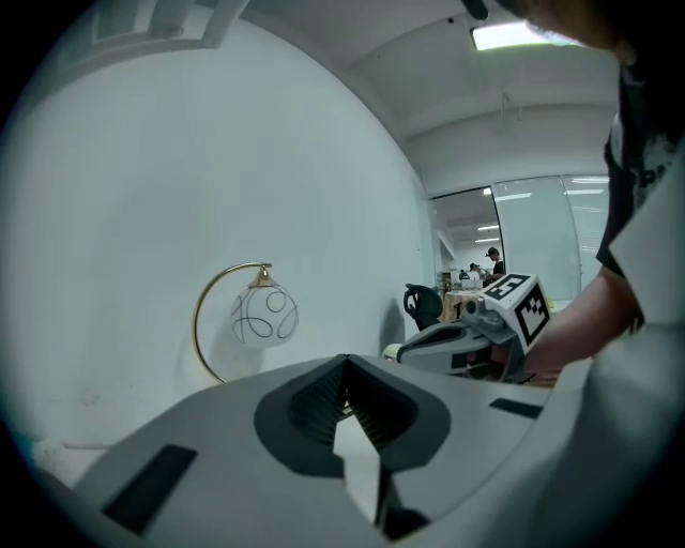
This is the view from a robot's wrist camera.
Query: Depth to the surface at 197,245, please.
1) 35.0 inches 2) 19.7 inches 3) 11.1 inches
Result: 3) 11.1 inches
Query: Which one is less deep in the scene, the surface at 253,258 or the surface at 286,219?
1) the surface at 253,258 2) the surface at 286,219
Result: 1) the surface at 253,258
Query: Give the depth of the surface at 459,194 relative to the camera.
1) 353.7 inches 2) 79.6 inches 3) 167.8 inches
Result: 2) 79.6 inches
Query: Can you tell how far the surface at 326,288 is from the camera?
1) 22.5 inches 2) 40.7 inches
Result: 1) 22.5 inches
